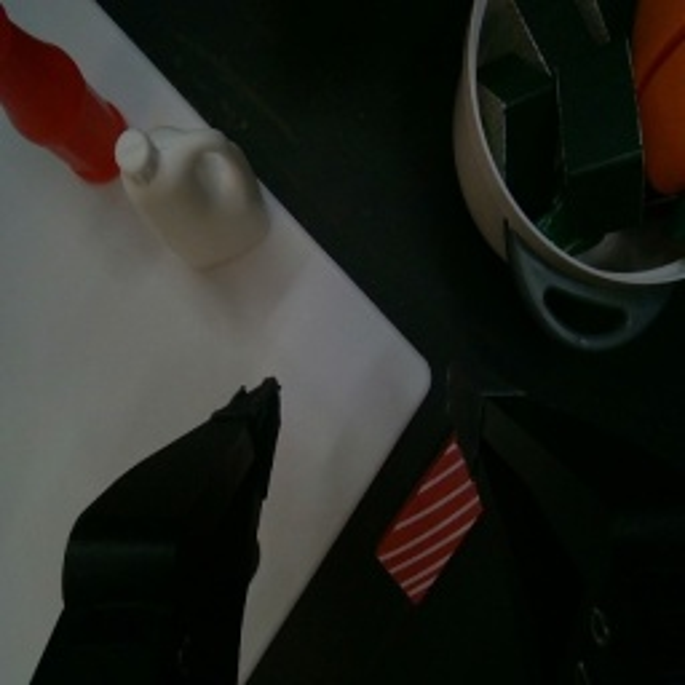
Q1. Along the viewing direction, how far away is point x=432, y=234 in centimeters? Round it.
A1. 20

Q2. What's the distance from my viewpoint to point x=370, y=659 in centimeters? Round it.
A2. 19

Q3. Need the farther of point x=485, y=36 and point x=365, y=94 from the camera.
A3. point x=365, y=94

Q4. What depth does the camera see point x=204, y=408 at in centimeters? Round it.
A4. 19

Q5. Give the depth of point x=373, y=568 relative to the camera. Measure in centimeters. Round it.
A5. 19

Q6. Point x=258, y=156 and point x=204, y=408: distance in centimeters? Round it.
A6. 9

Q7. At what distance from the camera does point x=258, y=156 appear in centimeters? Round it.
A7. 20

